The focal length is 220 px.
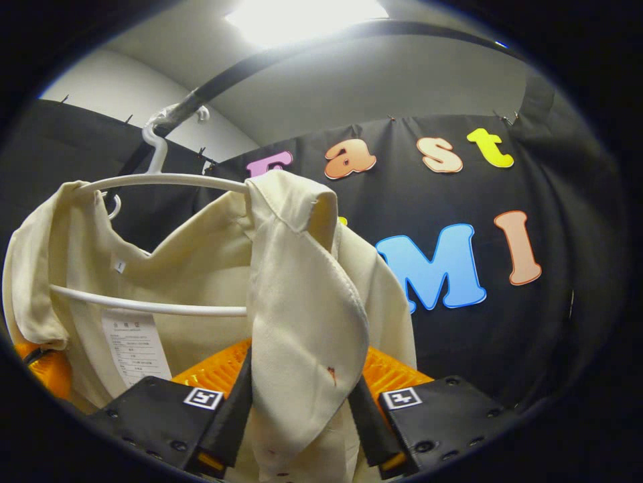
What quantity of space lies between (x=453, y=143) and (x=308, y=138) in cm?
67.2

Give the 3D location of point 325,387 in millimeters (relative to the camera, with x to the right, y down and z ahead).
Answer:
(4, 74, 76)

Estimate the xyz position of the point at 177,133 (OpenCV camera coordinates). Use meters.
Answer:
(-1.047, -0.933, 1.158)

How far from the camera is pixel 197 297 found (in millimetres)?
132

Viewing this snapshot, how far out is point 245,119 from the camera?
5.629 feet

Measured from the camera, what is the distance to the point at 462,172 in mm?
657

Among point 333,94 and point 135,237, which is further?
point 333,94

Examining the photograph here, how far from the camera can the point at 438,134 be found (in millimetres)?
738

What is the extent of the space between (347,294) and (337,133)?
1.016m

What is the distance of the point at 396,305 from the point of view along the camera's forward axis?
6.17 inches

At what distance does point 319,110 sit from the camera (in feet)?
5.526

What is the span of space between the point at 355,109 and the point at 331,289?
2158 mm

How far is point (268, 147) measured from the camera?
3.275 ft

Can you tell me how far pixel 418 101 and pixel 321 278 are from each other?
2.228m

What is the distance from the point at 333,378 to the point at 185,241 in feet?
0.426

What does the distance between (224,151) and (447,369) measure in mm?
2228

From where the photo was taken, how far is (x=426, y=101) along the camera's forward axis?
4.714ft

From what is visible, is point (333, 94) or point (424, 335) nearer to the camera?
point (424, 335)

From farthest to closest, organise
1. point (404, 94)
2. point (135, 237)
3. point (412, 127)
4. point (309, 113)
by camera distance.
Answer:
point (309, 113)
point (404, 94)
point (412, 127)
point (135, 237)

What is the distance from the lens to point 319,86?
4.552ft

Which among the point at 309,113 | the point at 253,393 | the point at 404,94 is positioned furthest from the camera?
the point at 309,113

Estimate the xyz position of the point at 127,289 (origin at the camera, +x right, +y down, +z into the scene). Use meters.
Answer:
(-0.138, 0.039, 0.104)

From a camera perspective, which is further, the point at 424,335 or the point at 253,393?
the point at 424,335
